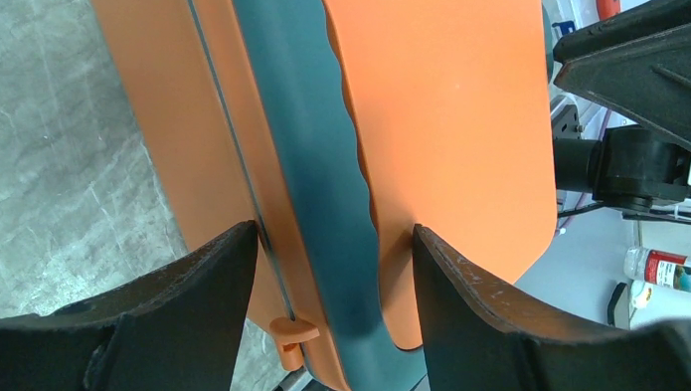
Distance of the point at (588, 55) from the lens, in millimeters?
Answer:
Close to 187 mm.
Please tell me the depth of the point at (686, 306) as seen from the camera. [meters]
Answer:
Somewhere near 0.761 m.
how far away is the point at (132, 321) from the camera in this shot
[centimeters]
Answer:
It's about 6.7 cm away.
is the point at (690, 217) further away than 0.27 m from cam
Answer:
Yes
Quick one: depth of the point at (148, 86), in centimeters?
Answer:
Approximately 18.6 cm.
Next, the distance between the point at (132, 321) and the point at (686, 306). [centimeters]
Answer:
Close to 96.6 cm.
